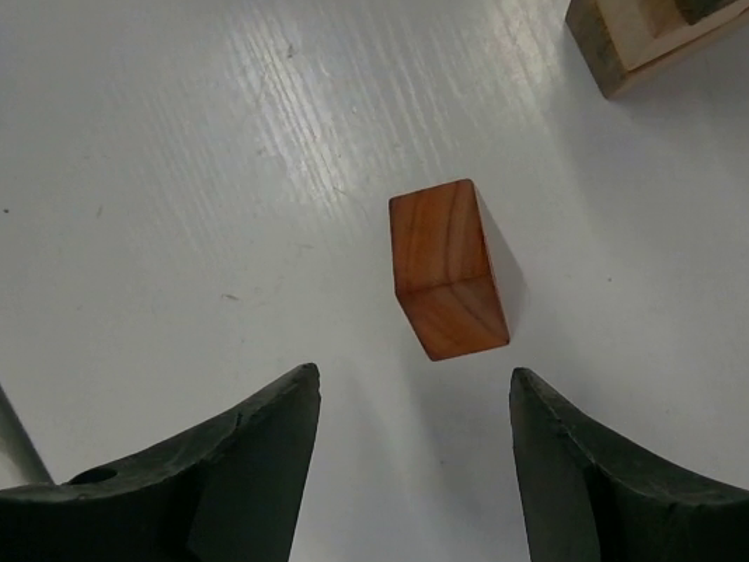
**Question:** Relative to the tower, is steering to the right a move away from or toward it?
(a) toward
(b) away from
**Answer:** (a) toward

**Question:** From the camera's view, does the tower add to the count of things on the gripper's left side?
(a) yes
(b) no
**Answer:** (b) no

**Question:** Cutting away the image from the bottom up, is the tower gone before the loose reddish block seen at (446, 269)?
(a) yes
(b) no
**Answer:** (b) no

